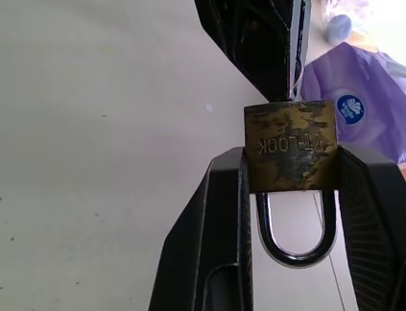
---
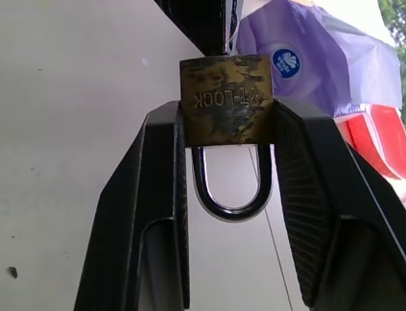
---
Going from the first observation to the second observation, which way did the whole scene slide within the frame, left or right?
Left.

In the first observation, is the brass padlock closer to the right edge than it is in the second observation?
Yes.

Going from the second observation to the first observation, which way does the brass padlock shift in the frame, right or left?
Right.

